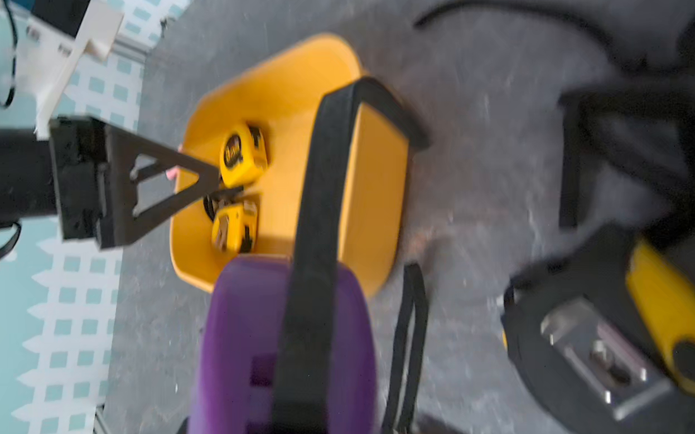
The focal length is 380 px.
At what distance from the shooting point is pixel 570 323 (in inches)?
6.19

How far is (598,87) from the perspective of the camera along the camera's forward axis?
0.195 metres

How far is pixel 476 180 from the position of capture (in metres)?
0.225

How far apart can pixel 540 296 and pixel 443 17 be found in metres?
0.171

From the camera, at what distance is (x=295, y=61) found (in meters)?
0.260

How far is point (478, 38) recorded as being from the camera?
0.778 feet

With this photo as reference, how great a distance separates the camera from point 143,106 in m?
0.725

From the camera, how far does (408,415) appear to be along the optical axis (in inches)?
8.87

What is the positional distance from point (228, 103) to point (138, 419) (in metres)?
0.489

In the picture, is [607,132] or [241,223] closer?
[607,132]

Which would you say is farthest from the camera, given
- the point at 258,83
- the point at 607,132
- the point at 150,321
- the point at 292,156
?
the point at 150,321

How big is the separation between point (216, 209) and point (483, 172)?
0.269 m

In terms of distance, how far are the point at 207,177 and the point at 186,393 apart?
297 mm

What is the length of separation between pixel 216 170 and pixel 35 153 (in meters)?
0.117

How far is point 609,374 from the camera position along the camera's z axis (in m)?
0.147

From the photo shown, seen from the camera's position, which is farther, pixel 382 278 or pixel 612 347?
pixel 382 278

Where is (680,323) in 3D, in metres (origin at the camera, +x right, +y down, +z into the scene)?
(0.101, 0.032, 0.141)

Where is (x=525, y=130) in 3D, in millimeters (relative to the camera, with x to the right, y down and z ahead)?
(85, -40, 212)

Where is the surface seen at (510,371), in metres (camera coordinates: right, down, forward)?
(0.075, 0.070, 0.200)

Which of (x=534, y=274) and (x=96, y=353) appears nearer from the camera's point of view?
(x=534, y=274)

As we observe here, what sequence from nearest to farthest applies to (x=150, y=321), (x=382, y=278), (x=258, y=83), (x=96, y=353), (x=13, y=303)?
(x=382, y=278) < (x=258, y=83) < (x=150, y=321) < (x=13, y=303) < (x=96, y=353)

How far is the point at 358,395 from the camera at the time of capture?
2.56 inches

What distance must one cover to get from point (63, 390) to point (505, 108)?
87.1 cm
